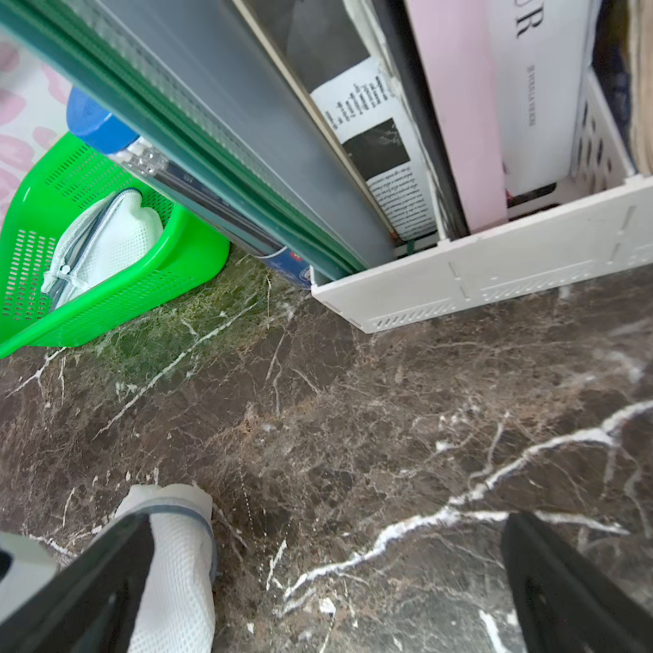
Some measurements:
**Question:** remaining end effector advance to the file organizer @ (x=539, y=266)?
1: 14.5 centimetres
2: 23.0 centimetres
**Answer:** 1

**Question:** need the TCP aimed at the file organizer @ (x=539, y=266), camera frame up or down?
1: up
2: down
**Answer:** 1

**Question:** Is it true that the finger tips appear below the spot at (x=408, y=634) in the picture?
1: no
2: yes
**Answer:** 1

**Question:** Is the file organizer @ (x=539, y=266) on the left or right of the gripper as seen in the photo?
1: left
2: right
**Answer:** 2

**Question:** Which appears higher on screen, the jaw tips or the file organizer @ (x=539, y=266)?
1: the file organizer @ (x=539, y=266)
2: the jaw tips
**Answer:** 1

